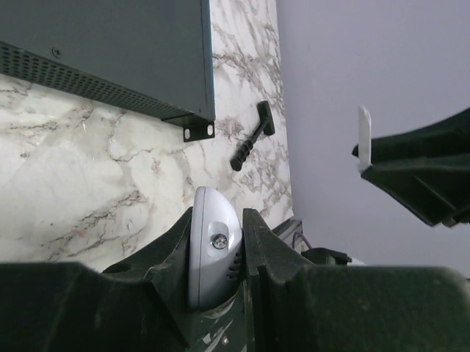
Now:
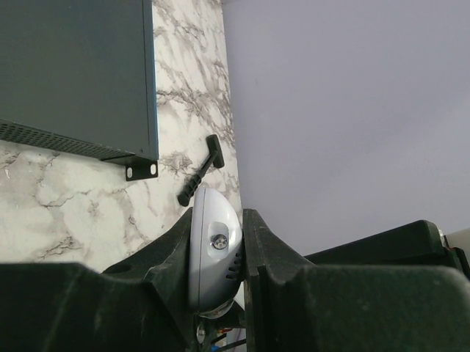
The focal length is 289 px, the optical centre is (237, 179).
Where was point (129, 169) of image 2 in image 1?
[187, 130]
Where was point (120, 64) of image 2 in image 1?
[179, 22]
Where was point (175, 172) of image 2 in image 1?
[228, 137]
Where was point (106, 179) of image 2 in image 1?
[166, 139]
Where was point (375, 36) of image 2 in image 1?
out of view
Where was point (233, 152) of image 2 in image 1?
[282, 121]
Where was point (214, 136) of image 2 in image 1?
[265, 102]
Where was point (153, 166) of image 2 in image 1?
[210, 126]
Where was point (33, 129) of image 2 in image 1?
[107, 82]
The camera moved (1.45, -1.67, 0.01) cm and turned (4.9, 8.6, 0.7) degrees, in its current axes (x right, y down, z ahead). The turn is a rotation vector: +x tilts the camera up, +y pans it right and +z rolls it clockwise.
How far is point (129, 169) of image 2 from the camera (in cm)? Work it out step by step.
In image 1: (187, 130)
Lens distortion: small
With the camera's turn undone = (187, 130) rotated by (-4.9, -8.6, -0.7) degrees = (141, 155)
Parallax in y = 155 - 169 = -14 px
Pixels from centre = 155 - 179 = -24 px
Depth = (focal length * move down - pixels from centre * move ahead) / parallax = (289 * (-1.67) - (-24) * 0.01) / (-14) = (-482.63 - (-0.24)) / (-14) = -482.39 / (-14) = 34.5 cm
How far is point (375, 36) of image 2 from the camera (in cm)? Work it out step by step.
In image 1: out of view, so can't triangulate
Estimated depth ~ 74.7 cm
